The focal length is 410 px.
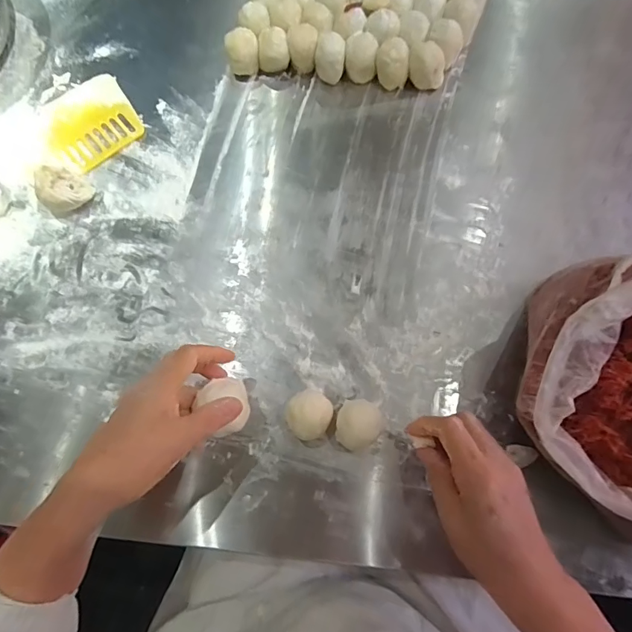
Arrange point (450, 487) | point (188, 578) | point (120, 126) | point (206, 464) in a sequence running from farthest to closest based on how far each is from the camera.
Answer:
point (120, 126) → point (188, 578) → point (206, 464) → point (450, 487)

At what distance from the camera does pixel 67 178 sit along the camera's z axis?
1.558 ft

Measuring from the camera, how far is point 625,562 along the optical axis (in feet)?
1.249

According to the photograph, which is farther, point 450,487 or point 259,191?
point 259,191

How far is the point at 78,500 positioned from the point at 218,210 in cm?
33.1

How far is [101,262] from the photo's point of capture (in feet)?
1.542

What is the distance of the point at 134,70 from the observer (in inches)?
21.54

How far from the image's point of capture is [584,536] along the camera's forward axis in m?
0.385

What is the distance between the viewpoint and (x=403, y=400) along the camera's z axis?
1.391 feet

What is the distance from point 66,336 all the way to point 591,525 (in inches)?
21.96

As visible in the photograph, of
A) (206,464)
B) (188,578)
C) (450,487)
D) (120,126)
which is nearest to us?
(450,487)

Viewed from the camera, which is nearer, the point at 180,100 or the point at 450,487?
the point at 450,487

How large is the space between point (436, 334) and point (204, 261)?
0.268 meters

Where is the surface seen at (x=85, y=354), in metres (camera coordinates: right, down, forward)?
(-0.245, 0.042, 0.437)

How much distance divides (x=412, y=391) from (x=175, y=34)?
0.562m

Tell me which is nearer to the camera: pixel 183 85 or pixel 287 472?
pixel 287 472

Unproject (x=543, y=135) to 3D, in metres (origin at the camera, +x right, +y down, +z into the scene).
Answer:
(0.286, -0.226, 0.530)

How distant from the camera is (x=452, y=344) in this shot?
1.450ft

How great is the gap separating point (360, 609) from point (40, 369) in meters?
0.398

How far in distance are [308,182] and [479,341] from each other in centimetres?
27.0

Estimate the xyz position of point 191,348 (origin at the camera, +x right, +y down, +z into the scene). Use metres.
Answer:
(-0.103, 0.028, 0.343)

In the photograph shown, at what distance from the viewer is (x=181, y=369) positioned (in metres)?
0.330

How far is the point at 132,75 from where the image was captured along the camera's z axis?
1.784 feet
